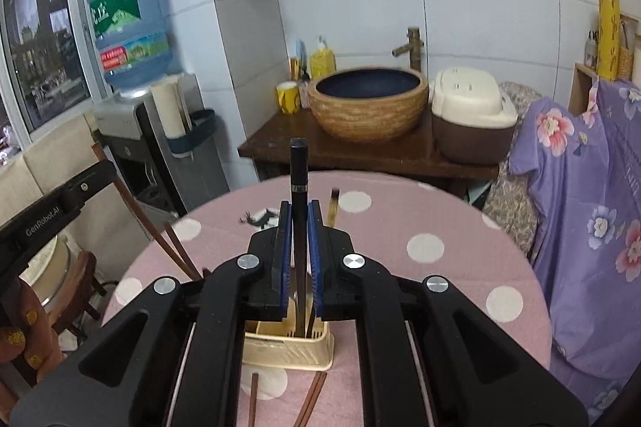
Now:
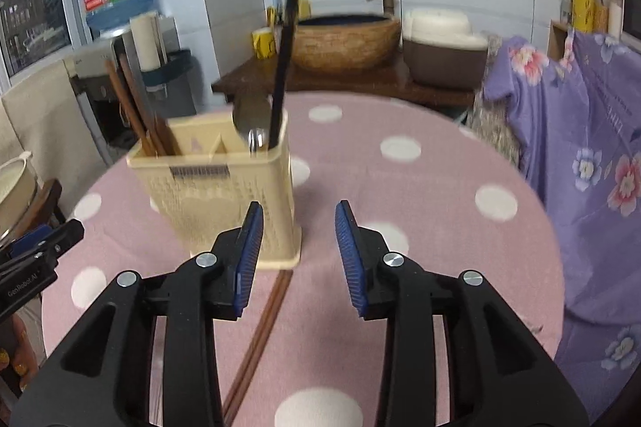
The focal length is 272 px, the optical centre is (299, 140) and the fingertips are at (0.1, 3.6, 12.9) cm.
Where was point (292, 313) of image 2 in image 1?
[326, 405]
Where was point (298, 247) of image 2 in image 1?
[331, 354]
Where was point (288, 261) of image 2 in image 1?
[323, 367]
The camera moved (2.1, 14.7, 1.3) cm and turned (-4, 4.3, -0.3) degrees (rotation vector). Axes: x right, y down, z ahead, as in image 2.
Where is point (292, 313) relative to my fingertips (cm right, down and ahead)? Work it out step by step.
Same point in image 1: (326, 405)
Lens distortion: too large to triangulate
Estimated depth ≈ 22.4 cm
Right of the camera ≈ -0.6 cm
Down from the camera ≈ 16.7 cm
From the fingertips = (right, down, depth) - fingertips = (-0.6, 16.7, 22.4) - (0.1, 3.6, 12.9) = (-0.7, 13.1, 9.5) cm
Between the fingers? no
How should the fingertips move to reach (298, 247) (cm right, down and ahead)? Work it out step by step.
Same point in image 1: (331, 354)
Lens distortion: too large to triangulate
Estimated depth ≈ 28.5 cm
Right of the camera ≈ 0.0 cm
Down from the camera ≈ 11.9 cm
From the fingertips = (right, down, depth) - fingertips = (0.0, 11.9, 28.5) - (0.1, 3.6, 12.9) = (-0.1, 8.3, 15.6) cm
Between the fingers? no
